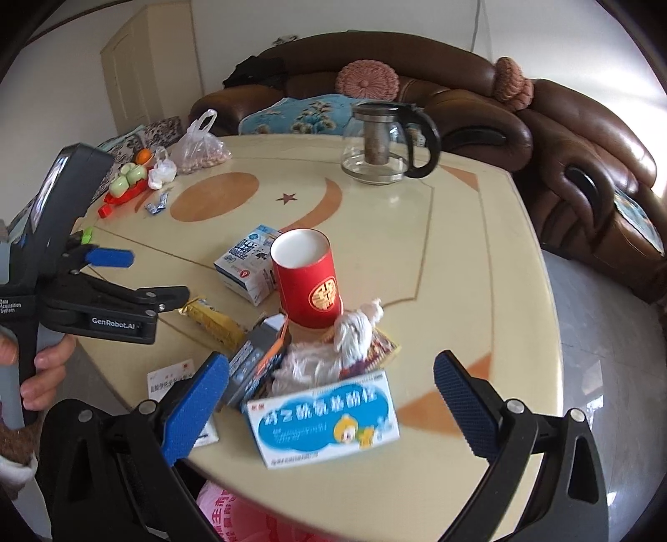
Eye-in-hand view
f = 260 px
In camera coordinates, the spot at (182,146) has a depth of 55.1 cm.
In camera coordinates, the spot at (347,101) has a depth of 109.0 cm.
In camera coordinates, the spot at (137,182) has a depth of 52.9 cm.
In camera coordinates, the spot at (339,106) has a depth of 105.0 cm.
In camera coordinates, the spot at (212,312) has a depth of 24.7 cm.
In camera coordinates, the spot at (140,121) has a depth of 176.9 cm.
